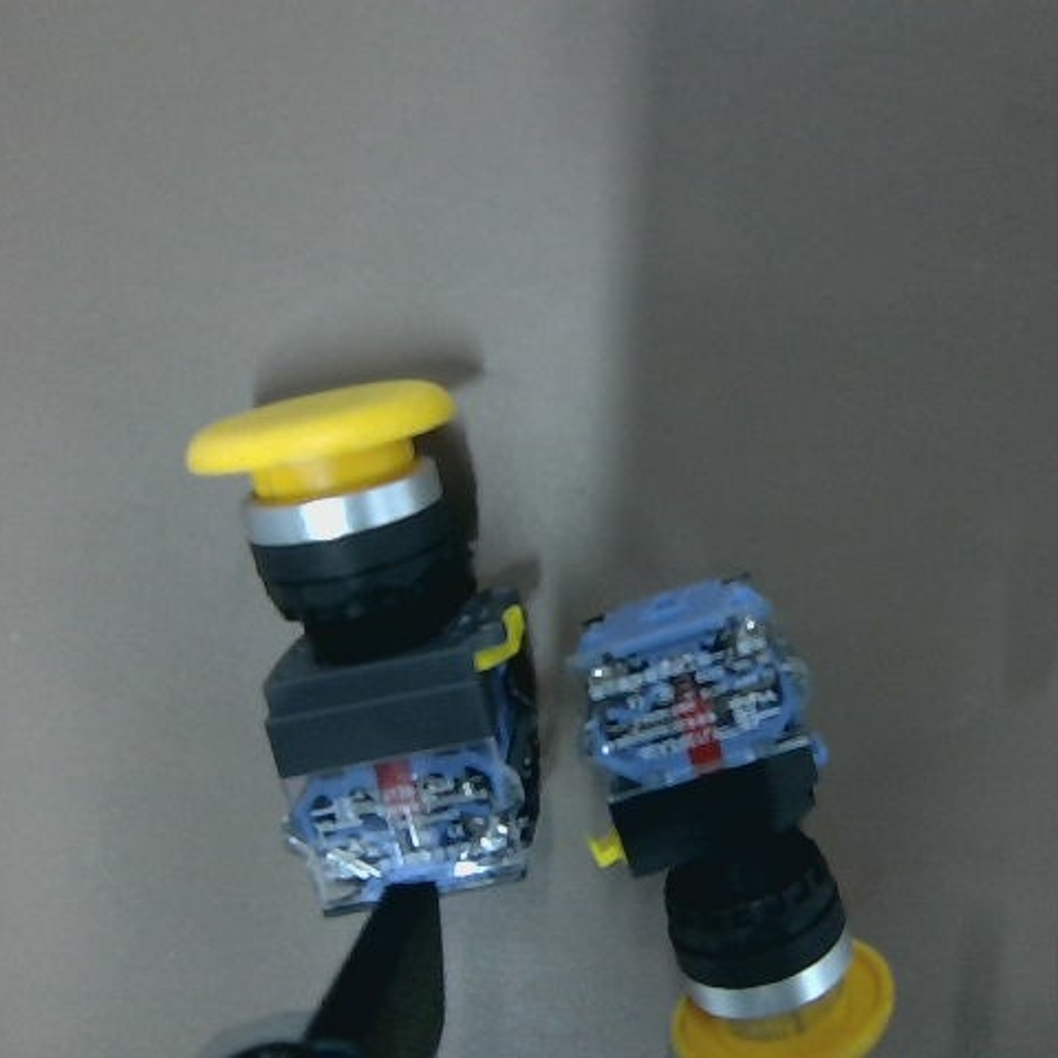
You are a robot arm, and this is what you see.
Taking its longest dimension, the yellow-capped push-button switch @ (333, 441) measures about 3.9 cm.
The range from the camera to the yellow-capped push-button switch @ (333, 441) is 15.0 cm.
